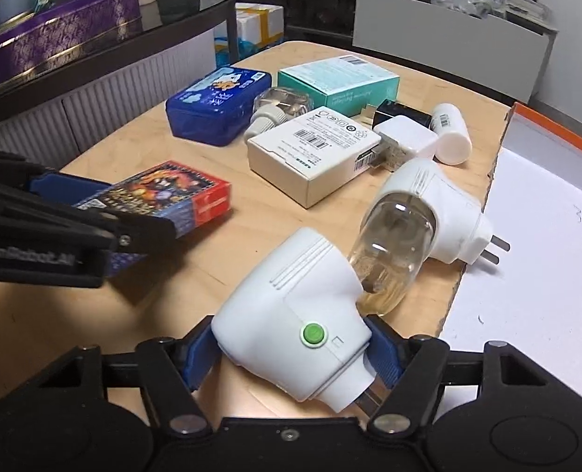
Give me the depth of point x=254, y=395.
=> about 14.4 cm
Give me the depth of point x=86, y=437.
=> about 4.6 cm
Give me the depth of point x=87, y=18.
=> about 30.9 cm
